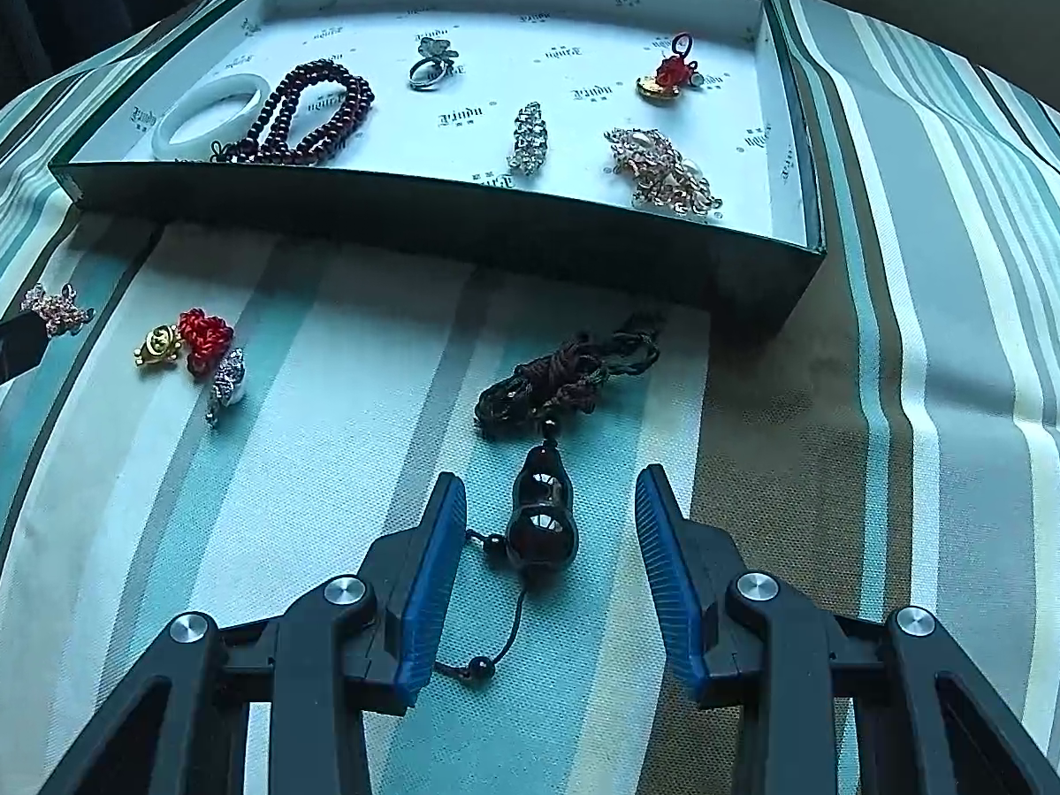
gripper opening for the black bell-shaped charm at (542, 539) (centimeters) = 1.3
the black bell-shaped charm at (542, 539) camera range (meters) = 0.114
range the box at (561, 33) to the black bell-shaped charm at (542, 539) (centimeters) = 25.9
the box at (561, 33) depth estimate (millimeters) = 258
